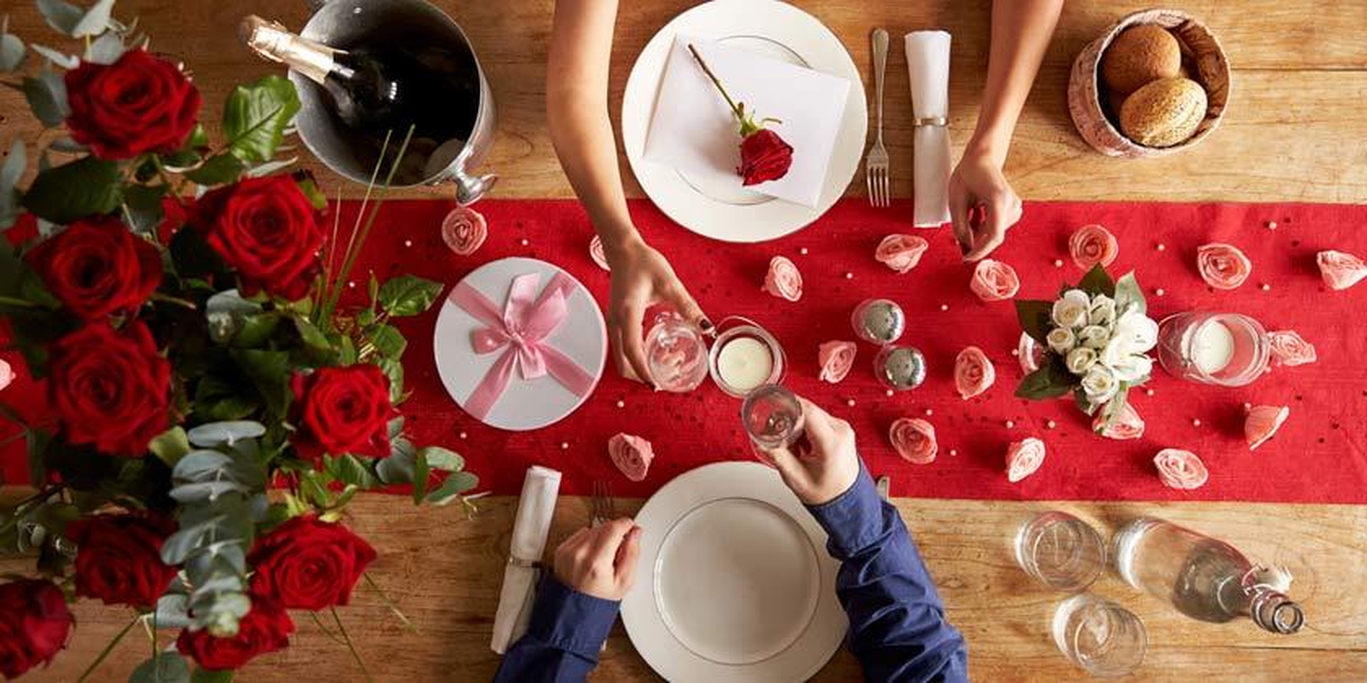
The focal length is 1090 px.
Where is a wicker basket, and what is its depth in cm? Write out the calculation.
Position in the image: (1192, 60)
Opposite edges: (1073, 119), (1222, 49)
Apparent size = √((1222 − 1073)² + (119 − 49)²) = 165 px
Actual size ≈ 17.3 cm
Depth = focal length × actual size ÷ apparent size = 1090 × 17.3 ÷ 165 = 114.3 cm
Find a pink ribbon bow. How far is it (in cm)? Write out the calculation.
Position in the image: (521, 337)
Opposite edges: (482, 418), (521, 275)
Apparent size = √((521 − 482)² + (418 − 275)²) = 148 px
Actual size ≈ 16.2 cm
Depth = focal length × actual size ÷ apparent size = 1090 × 16.2 ÷ 148 = 119.3 cm
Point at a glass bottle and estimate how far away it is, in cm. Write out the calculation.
Position in the image: (1200, 576)
Opposite edges: (1117, 537), (1302, 623)
Apparent size = √((1302 − 1117)² + (623 − 537)²) = 204 px
Actual size ≈ 21.5 cm
Depth = focal length × actual size ÷ apparent size = 1090 × 21.5 ÷ 204 = 114.9 cm
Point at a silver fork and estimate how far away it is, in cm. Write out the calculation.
Position in the image: (877, 148)
Opposite edges: (876, 205), (879, 30)
Apparent size = √((879 − 876)² + (205 − 30)²) = 175 px
Actual size ≈ 19.2 cm
Depth = focal length × actual size ÷ apparent size = 1090 × 19.2 ÷ 175 = 119.6 cm
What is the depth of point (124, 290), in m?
0.677
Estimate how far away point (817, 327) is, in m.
1.209
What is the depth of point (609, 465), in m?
1.204
